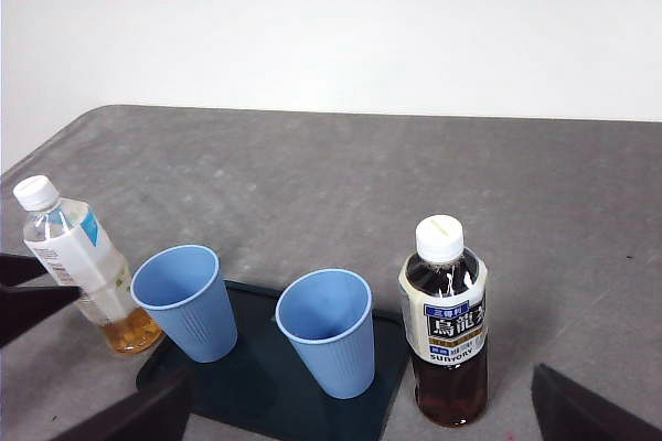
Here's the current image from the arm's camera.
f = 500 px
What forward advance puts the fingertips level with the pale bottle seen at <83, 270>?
13.0 inches.
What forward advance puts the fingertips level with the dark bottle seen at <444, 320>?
7.7 inches.
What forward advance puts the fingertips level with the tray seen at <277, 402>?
11.7 inches.
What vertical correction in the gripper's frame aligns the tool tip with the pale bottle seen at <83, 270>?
It's 4.1 inches down.
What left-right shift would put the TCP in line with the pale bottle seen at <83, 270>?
Around 10.2 inches to the left.
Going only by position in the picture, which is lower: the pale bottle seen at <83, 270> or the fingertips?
In the picture, the fingertips appear lower than the pale bottle seen at <83, 270>.
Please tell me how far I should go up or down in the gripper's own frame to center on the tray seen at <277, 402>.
For the arm to point straight at the tray seen at <277, 402>, its up/down shift in the tool frame is 9.0 inches down.
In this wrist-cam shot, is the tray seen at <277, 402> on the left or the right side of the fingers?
Left, as far as I can tell.
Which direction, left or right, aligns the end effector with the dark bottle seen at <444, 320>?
That's right.
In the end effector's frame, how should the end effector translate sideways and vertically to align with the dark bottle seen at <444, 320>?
Move the gripper 2.2 inches to the right and 3.4 inches down.
